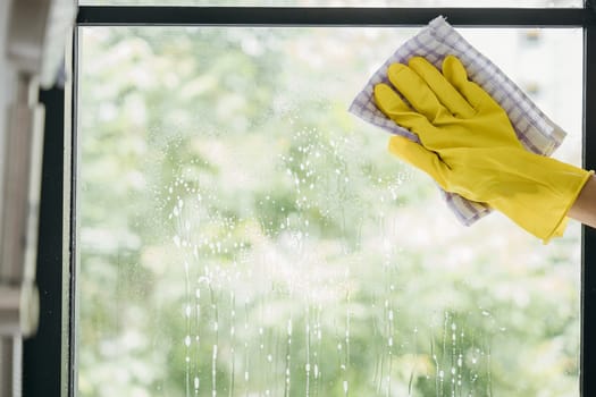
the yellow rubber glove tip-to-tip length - 0.29 m
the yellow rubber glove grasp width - 0.12 m
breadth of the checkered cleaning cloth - 0.24 m
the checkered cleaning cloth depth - 1.39 m
